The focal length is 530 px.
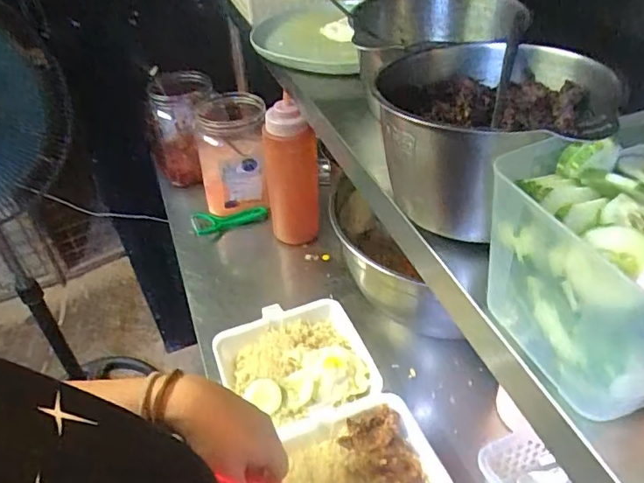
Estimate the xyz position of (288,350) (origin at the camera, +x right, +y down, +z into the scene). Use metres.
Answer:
(-0.042, 0.135, 0.656)

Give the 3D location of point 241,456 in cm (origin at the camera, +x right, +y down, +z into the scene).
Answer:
(-6.1, 16.2, 39.8)

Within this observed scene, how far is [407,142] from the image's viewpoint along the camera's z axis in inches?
14.35

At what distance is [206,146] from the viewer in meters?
0.865

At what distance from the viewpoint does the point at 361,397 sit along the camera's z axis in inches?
24.63

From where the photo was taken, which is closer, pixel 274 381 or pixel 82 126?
pixel 274 381

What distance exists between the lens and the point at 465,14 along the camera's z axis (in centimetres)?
56.1

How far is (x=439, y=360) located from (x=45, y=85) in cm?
86.7

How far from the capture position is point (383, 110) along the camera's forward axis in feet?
1.222

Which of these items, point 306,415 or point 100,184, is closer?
point 306,415

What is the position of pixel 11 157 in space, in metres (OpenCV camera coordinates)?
(-0.627, -0.171, 1.054)

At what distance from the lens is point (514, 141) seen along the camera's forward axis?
1.021ft

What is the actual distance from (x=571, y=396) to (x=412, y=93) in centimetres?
27.8

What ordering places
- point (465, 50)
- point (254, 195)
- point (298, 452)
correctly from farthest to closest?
point (254, 195) → point (298, 452) → point (465, 50)

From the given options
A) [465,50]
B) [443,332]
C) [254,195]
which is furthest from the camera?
[254,195]

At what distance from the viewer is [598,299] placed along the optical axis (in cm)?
26.3

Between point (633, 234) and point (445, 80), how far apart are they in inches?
9.25

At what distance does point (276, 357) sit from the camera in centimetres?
65.4

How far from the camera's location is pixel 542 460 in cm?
56.2

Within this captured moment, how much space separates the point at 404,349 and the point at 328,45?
425 millimetres

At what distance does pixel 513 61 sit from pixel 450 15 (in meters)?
0.162

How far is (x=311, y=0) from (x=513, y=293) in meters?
0.557

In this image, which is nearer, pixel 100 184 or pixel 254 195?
pixel 254 195
